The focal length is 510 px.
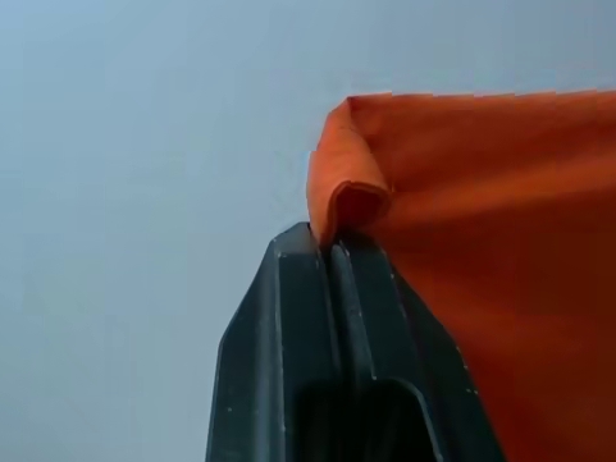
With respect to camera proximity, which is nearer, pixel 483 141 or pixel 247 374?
pixel 247 374

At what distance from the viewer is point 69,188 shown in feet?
1.509

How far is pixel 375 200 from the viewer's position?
84 millimetres

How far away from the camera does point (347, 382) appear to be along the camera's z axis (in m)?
0.063

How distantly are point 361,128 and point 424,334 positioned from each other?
62 mm

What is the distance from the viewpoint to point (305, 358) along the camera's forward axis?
6.3cm

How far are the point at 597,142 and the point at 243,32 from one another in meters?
0.391

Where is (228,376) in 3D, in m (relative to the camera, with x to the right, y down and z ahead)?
(-0.010, 0.018, 0.063)

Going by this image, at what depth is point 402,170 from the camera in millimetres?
99

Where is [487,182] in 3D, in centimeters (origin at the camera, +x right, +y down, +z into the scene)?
(3.4, -0.9, 9.8)

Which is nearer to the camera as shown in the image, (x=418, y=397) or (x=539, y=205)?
(x=418, y=397)

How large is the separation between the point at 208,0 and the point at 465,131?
1.329 ft

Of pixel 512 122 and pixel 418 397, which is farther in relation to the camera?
pixel 512 122

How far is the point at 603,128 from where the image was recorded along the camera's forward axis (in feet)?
0.335

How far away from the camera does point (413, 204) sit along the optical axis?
0.330ft

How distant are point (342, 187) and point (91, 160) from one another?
431 mm

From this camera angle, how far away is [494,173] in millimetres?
98

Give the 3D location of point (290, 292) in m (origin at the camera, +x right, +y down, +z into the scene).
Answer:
(-0.003, 0.008, 0.070)

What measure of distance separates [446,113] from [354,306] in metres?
0.046

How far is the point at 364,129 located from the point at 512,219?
3.8 centimetres

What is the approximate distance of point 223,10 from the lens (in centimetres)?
43.8
